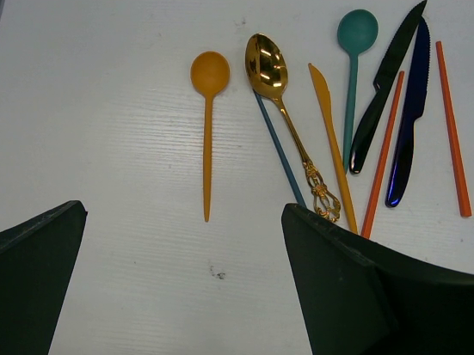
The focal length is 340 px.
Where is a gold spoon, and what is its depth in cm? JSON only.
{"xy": [264, 62], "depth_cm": 33.8}
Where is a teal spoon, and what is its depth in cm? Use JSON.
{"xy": [358, 28], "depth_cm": 35.0}
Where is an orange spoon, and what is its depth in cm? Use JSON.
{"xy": [211, 67], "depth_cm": 35.1}
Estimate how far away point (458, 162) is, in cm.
32.8
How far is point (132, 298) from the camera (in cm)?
32.6
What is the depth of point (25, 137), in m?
0.366
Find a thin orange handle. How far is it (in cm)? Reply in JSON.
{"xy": [465, 209], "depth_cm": 31.8}
